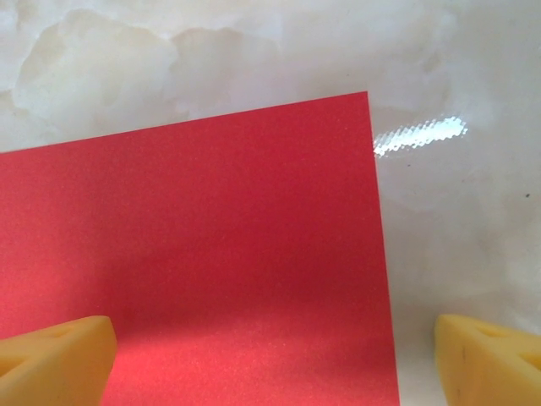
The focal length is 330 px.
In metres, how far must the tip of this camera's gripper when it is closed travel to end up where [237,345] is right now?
0.015

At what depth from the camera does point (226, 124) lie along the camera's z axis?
9.1 cm

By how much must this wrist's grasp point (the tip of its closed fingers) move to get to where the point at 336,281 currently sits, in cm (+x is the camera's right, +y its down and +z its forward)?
(1.8, -1.4, 0.1)

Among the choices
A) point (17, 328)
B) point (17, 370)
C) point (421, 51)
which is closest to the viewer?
point (17, 370)

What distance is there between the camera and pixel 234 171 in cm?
9.3

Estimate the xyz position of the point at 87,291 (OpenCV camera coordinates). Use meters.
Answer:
(-0.057, 0.026, 0.102)

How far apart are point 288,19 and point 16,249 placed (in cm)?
10.6

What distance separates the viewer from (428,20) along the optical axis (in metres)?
0.082

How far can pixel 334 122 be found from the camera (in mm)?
88

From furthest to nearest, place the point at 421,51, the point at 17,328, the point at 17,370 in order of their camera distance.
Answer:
the point at 17,328 > the point at 421,51 > the point at 17,370

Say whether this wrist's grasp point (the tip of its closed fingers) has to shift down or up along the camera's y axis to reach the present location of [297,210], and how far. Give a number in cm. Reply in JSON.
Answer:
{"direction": "up", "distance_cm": 3.4}

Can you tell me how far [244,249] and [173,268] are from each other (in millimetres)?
22

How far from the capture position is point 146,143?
0.308 ft

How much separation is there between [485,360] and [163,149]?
0.307ft

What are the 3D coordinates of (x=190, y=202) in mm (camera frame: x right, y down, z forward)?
(-23, -1, 95)

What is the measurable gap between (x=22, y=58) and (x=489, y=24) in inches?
4.93

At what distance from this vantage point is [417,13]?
0.082 meters

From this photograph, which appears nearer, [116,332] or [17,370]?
[17,370]

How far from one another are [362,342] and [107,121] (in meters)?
0.097

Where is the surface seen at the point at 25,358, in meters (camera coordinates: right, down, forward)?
(-0.051, 0.031, 0.068)

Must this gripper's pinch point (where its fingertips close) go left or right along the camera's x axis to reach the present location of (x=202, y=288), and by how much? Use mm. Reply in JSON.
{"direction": "left", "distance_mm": 21}

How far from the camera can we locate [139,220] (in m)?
0.097

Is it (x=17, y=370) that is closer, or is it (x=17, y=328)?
(x=17, y=370)

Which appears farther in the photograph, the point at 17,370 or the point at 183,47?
the point at 183,47

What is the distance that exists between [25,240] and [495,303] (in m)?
0.140

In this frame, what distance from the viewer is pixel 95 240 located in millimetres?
100

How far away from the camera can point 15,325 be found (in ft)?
0.351
